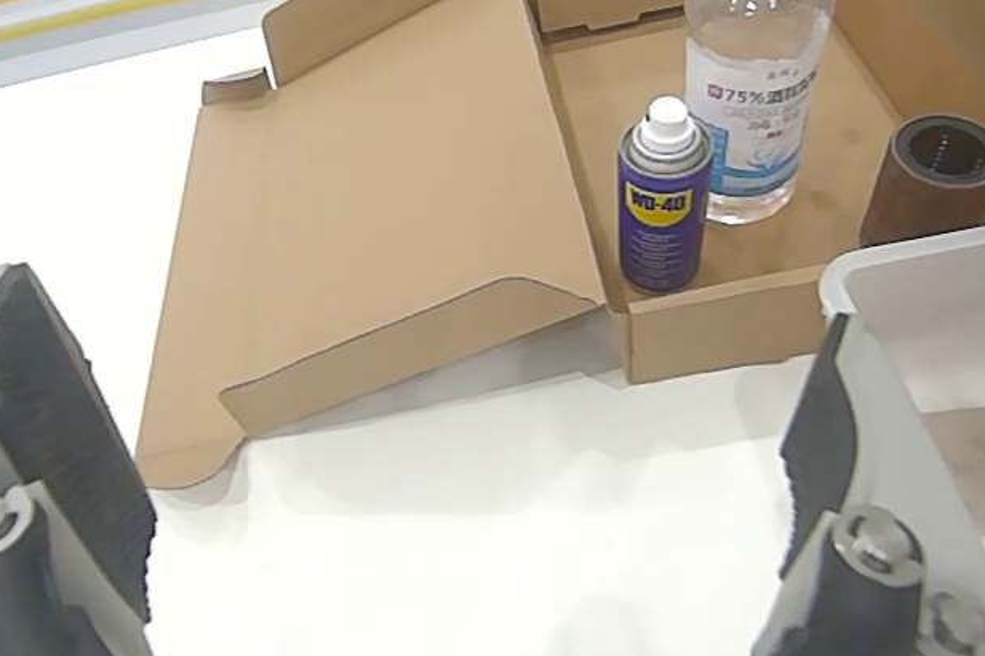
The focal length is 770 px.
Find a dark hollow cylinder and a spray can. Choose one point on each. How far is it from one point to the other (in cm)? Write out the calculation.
Dark hollow cylinder: at (939, 181), depth ≈ 34.7 cm
Spray can: at (661, 200), depth ≈ 36.5 cm
Difference in the image plane ≈ 12.5 cm
Depth difference = 36.5 − 34.7 = 1.8 cm
Distance = √(difference in the image plane² + depth difference²) = √(12.5² + 1.8²) = 12.6 cm
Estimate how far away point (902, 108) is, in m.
0.46
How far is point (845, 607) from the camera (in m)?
0.07
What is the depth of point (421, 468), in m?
0.39
